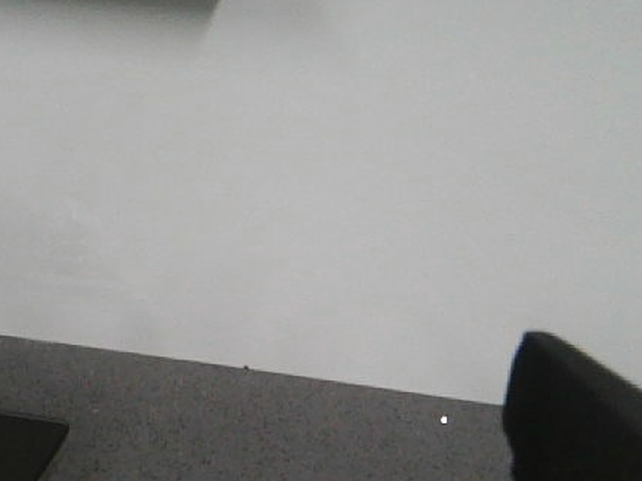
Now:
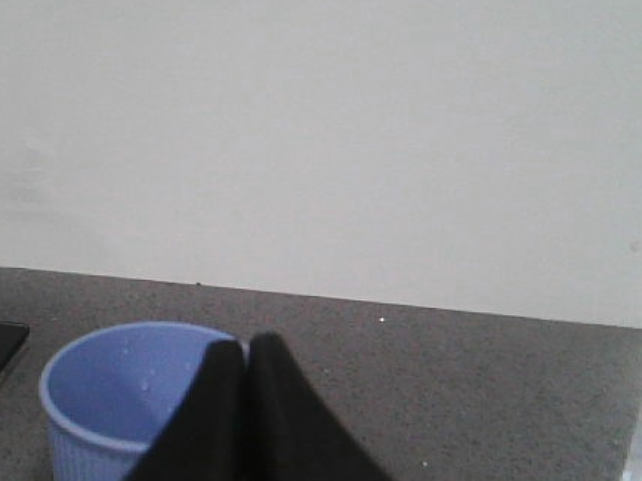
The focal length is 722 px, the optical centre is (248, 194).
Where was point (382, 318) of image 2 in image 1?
[444, 419]
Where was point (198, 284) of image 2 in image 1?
[246, 368]
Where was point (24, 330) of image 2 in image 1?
[63, 428]
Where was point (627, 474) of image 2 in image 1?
out of view
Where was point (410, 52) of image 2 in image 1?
[482, 132]
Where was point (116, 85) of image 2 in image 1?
[164, 160]
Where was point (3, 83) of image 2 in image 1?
[49, 156]
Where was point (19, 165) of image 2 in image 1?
[63, 238]
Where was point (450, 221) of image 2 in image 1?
[522, 312]
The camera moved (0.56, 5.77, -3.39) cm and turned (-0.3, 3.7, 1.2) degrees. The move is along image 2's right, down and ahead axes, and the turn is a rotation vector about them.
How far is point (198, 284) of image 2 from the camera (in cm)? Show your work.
Match in image 1: (246, 368)
Lens distortion: small
With the camera's turn undone = (246, 368) rotated by (0.3, -3.7, -1.2) degrees = (203, 365)
Disparity in y = 365 - 284 = 81 px
Pixels from centre = 365 - 194 = 171 px
Depth = (focal length * move down - pixels from centre * move ahead) / disparity = (722 * 5.77 - 171 * (-3.39)) / 81 = (4165.94 - (-579.69)) / 81 = 4745.63 / 81 = 58.6 cm
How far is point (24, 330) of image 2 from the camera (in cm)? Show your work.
Match in image 1: (63, 428)
Lens distortion: small
With the camera's turn undone = (63, 428) rotated by (0.3, -3.7, -1.2) degrees = (18, 433)
Disparity in y = 433 - 330 = 103 px
Pixels from centre = 433 - 194 = 239 px
Depth = (focal length * move down - pixels from centre * move ahead) / disparity = (722 * 5.77 - 239 * (-3.39)) / 103 = (4165.94 - (-810.21)) / 103 = 4976.15 / 103 = 48.3 cm
